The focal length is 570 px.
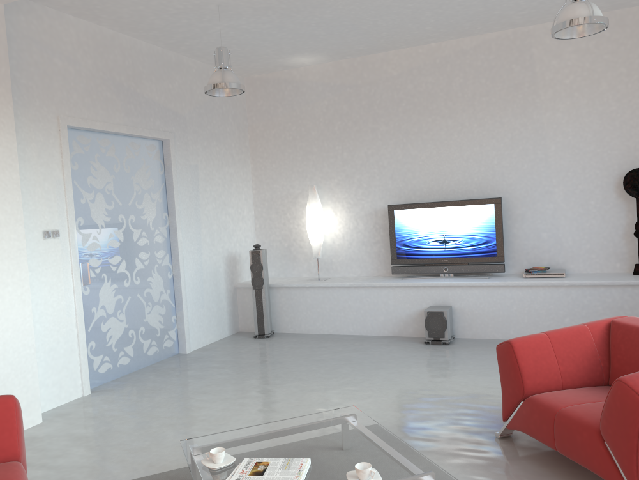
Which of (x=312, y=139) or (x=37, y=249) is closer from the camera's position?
(x=37, y=249)

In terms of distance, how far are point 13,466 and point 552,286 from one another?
5164 millimetres

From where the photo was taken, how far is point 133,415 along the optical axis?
458cm

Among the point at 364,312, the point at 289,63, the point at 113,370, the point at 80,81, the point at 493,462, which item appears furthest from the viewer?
the point at 289,63

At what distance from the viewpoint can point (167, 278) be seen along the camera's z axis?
255 inches

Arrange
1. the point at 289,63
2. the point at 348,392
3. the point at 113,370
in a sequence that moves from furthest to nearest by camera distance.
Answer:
the point at 289,63 → the point at 113,370 → the point at 348,392

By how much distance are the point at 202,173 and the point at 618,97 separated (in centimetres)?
484

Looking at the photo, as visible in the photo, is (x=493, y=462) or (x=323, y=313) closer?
(x=493, y=462)

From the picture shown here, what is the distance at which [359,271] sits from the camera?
24.7 ft

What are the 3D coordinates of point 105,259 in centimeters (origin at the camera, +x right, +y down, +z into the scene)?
(-213, 20, 563)

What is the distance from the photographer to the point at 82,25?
5.36m

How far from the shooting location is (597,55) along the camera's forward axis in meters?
6.22

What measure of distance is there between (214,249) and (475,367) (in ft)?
11.6

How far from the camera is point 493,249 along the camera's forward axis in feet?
21.6

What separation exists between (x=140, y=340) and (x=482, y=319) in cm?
375

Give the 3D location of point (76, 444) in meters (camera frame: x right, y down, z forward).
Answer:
(-1.73, 1.46, 4.05)

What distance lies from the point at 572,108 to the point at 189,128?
4437 mm

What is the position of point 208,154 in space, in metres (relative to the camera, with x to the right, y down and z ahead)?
(-1.40, -1.07, 7.15)

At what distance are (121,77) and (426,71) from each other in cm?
357

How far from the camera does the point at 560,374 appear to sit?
343 cm

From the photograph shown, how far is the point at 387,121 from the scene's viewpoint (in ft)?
23.7

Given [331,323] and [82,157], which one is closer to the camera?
[82,157]

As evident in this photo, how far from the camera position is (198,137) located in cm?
697
